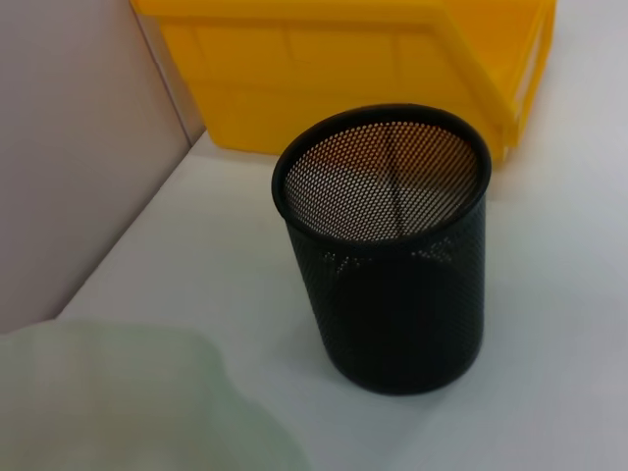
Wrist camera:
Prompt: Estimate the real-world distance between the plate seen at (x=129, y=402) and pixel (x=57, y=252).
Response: 0.127m.

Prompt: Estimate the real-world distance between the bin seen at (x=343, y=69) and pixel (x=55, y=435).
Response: 0.230m.

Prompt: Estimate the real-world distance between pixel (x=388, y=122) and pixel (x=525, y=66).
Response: 0.118m.

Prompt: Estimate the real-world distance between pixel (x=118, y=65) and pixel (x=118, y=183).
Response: 0.073m.

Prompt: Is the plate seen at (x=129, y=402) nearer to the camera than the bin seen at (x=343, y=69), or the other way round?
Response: The plate.

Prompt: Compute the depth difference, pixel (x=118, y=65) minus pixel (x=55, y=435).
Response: 0.101m.

